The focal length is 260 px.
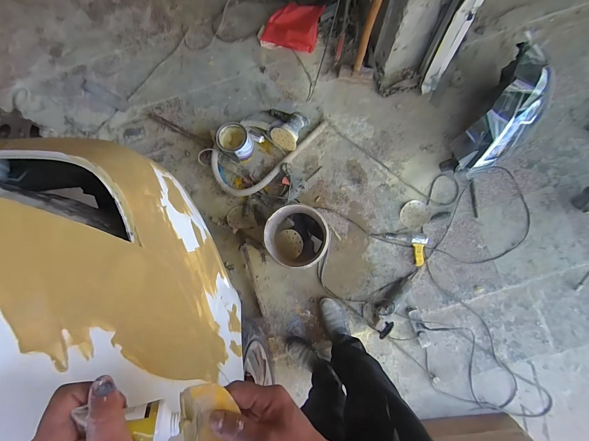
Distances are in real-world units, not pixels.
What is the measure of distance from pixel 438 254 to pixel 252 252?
89.2 centimetres

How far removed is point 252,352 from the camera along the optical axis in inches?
39.20

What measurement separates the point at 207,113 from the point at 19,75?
1170mm

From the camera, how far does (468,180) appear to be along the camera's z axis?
127.8cm

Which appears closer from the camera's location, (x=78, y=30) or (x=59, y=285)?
(x=59, y=285)

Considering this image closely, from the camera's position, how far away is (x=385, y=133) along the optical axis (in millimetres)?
1363

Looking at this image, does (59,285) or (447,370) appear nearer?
(59,285)

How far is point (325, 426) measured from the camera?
749 millimetres

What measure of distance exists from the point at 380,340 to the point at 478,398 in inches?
18.85

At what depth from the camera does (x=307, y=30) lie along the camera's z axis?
135.4 cm

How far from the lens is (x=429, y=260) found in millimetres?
1246

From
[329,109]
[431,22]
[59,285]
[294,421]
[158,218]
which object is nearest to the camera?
[294,421]

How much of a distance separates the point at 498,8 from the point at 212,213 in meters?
1.85

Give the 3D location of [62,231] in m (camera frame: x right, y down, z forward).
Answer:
(-0.334, 0.016, 0.380)

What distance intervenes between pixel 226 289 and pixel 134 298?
43.7cm

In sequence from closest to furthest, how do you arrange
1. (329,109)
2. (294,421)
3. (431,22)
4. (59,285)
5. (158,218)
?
1. (294,421)
2. (59,285)
3. (158,218)
4. (431,22)
5. (329,109)

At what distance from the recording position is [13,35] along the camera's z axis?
5.216 ft

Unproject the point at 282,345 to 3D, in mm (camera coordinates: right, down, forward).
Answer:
(-55, 587, 1234)

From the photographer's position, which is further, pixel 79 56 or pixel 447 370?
pixel 79 56

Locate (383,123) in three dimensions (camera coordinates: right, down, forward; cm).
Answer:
(46.4, -50.4, 137.2)

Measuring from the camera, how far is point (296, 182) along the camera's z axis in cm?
131.2

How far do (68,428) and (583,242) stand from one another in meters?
1.82

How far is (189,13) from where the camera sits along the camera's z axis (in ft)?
5.02
